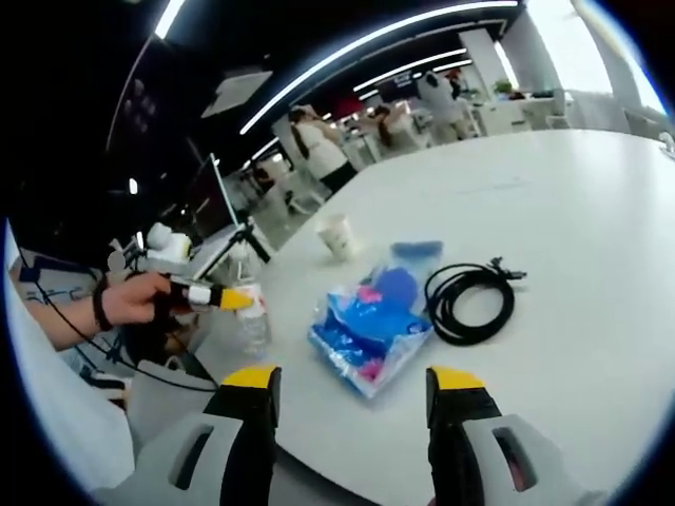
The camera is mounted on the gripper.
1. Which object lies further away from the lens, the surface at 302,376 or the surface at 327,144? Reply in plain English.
For the surface at 302,376 versus the surface at 327,144, the deeper object is the surface at 327,144.
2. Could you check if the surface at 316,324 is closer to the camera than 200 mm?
Nope.
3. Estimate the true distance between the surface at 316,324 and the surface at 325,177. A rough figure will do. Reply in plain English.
A straight line from the surface at 316,324 to the surface at 325,177 would be 2064 mm long.
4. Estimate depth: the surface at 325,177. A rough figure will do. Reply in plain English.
The camera sees the surface at 325,177 at a depth of 2115 mm.
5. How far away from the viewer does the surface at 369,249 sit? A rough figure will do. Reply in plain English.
Measured from the camera, the surface at 369,249 is 447 mm away.
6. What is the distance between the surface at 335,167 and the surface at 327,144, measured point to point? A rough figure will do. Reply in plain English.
Measured in 3D, the distance from the surface at 335,167 to the surface at 327,144 is 241 mm.
